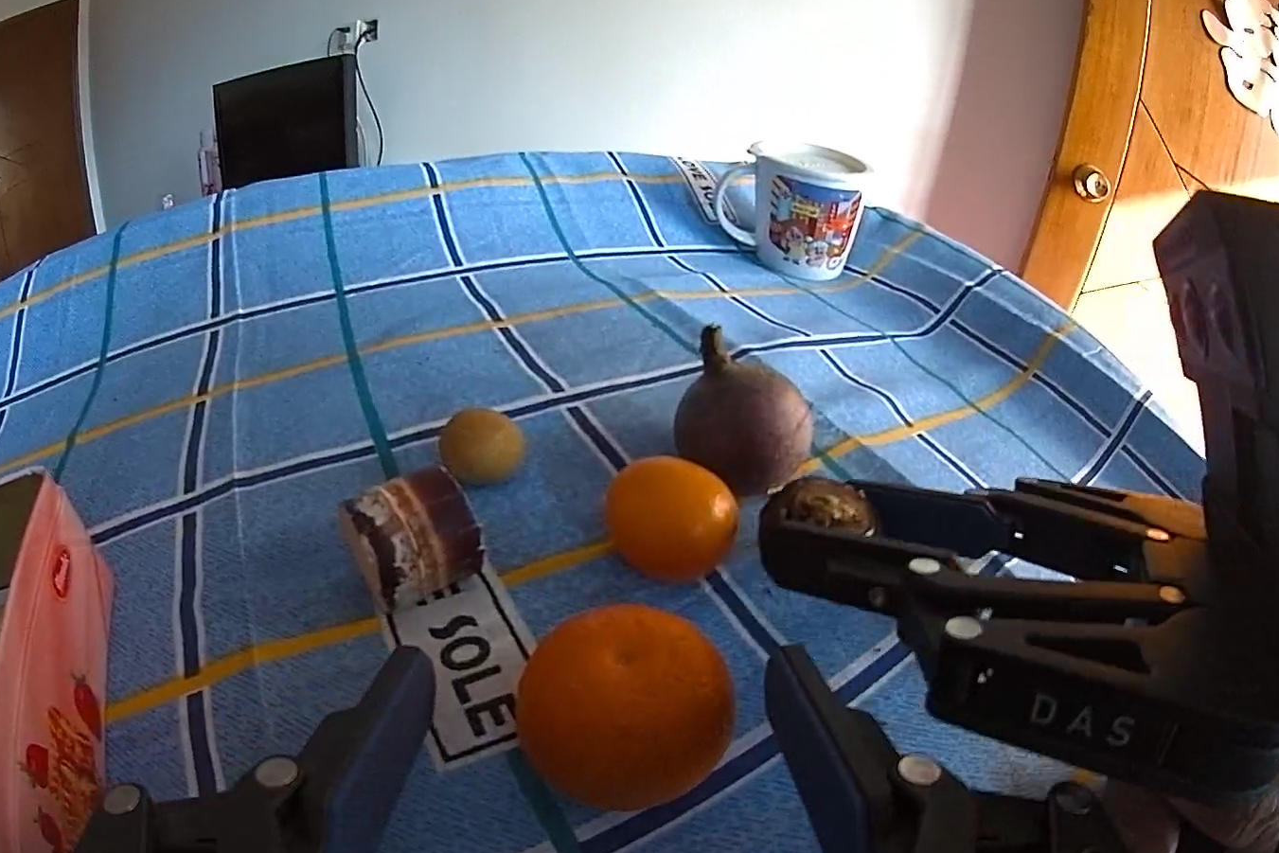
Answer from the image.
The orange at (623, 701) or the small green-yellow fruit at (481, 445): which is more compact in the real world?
the small green-yellow fruit

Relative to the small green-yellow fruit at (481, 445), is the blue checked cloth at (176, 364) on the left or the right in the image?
left

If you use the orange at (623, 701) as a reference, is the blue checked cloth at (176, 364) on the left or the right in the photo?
left

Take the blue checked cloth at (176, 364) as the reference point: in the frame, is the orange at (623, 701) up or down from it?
down

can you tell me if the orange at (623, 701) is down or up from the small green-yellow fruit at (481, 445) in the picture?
down

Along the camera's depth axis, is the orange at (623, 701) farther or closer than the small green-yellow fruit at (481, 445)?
closer

